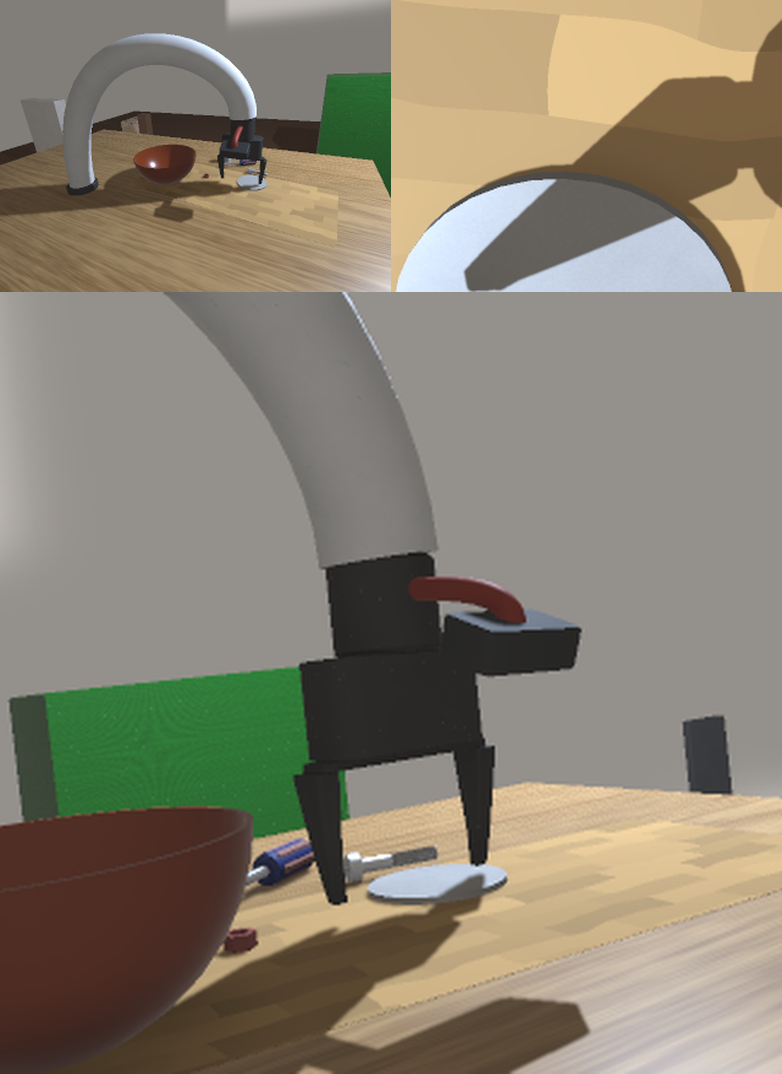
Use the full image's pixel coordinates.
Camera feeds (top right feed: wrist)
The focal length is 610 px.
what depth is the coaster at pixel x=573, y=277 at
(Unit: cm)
15.7
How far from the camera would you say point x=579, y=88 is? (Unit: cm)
14.1
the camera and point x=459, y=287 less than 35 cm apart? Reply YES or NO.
YES
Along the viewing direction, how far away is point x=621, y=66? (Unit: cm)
13.8
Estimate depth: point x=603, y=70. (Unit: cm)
13.9
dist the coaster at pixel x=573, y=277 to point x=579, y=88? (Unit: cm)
4.9
